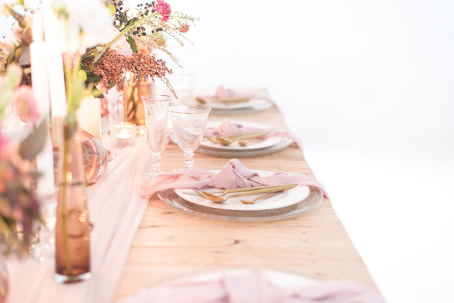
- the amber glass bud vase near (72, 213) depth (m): 1.297
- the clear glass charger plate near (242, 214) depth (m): 1.584
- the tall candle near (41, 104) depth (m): 1.437
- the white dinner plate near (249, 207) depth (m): 1.580
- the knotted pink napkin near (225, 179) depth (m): 1.676
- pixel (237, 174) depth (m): 1.687
